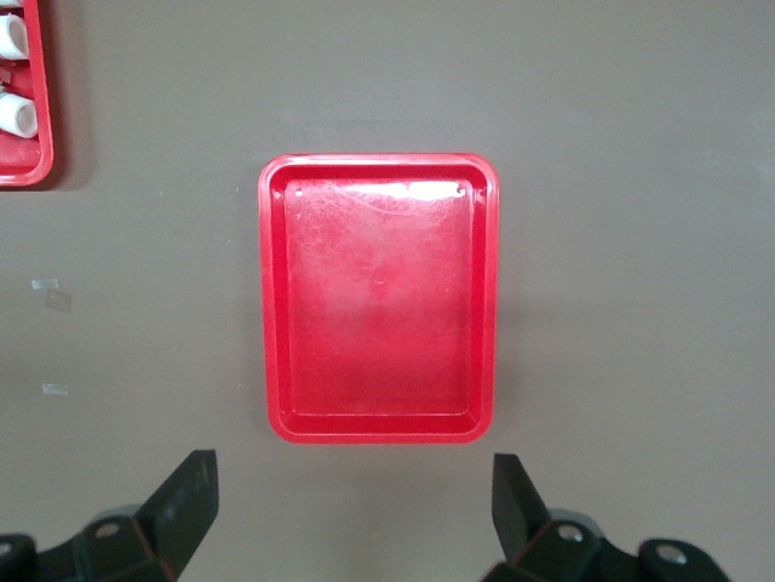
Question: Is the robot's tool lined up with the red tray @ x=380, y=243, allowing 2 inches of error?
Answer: no

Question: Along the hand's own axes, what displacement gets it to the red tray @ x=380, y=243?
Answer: right: 0.1 inches, up: 2.9 inches, forward: 15.6 inches

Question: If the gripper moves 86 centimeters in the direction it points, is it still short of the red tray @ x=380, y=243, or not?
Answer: no

